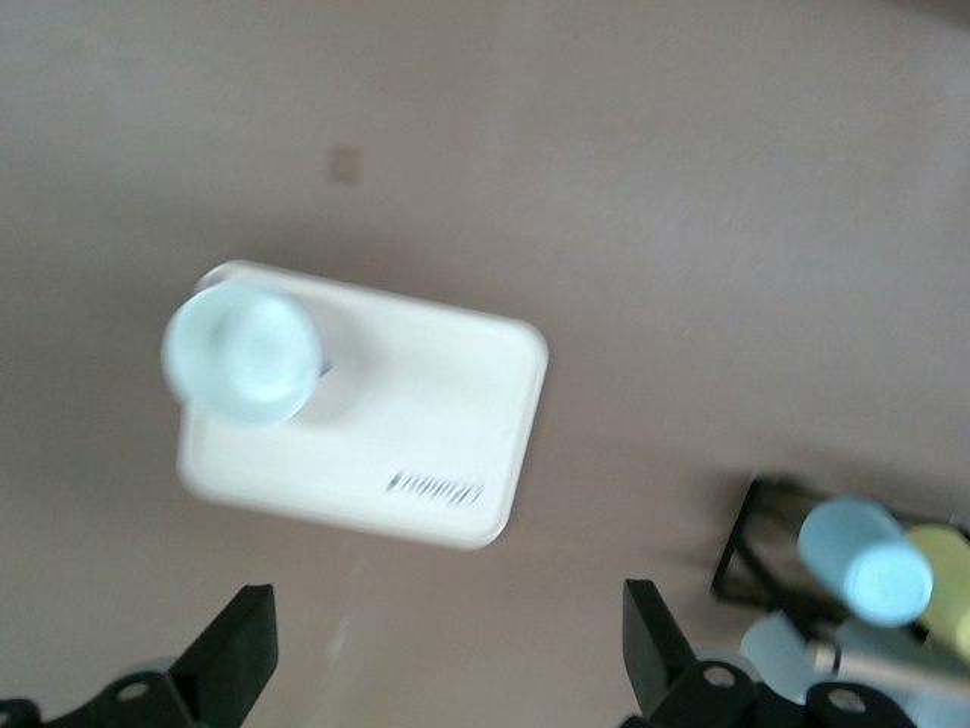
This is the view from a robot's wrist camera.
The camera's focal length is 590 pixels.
**Work out whether the light blue cup at (864, 561) or the rack is the more distant one.
1. the light blue cup
2. the rack**
2.

**What does the pale cup at (243, 357) measure across?
1. 26.2 centimetres
2. 12.0 centimetres**
2.

**For this image, determine the depth of the beige tray.
1. 109.7 centimetres
2. 221.2 centimetres
3. 54.4 centimetres**
3.

**Does a 10 centimetres opening suffice to grasp the light blue cup at (864, 561) across its width?
1. Yes
2. No**
1.

**the depth at the pale cup at (243, 357)?
1. 104.5 centimetres
2. 444.8 centimetres
3. 215.6 centimetres
4. 50.7 centimetres**
4.

